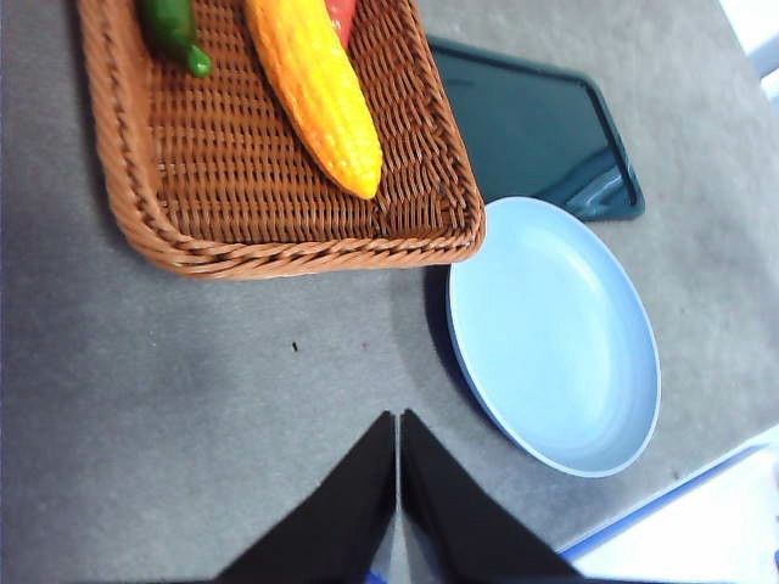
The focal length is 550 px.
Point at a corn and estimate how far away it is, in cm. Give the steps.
Pixel: (314, 91)
Edges: (284, 109), (358, 78)
Apparent size = sqrt((358 - 284)**2 + (109 - 78)**2) = 80 px
Actual size ~ 4.6 cm
Distance = focal length * actual size / apparent size = 550 * 4.6 / 80 = 31.6 cm
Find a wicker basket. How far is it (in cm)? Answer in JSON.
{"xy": [184, 250], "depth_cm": 21.7}
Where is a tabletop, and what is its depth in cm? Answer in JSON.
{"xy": [184, 389], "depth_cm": 26.3}
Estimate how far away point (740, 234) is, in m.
0.661
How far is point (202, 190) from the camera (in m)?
0.292
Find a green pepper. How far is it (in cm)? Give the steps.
Pixel: (174, 29)
Edges: (152, 44), (196, 30)
Apparent size = sqrt((196 - 152)**2 + (44 - 30)**2) = 46 px
Actual size ~ 2.4 cm
Distance = focal length * actual size / apparent size = 550 * 2.4 / 46 = 28.7 cm
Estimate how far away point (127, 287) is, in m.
0.266
